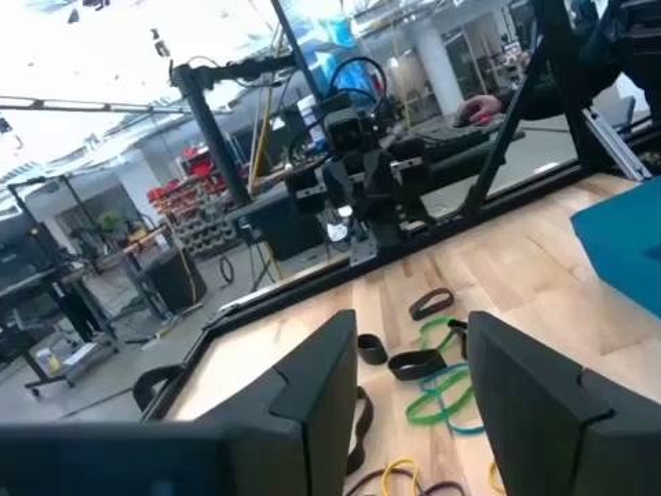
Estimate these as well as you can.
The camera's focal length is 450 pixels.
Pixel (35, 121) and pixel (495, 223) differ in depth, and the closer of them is pixel (495, 223).
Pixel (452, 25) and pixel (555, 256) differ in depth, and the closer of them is pixel (555, 256).
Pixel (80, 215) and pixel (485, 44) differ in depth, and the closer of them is pixel (485, 44).
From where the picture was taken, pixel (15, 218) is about 12.6 ft away.
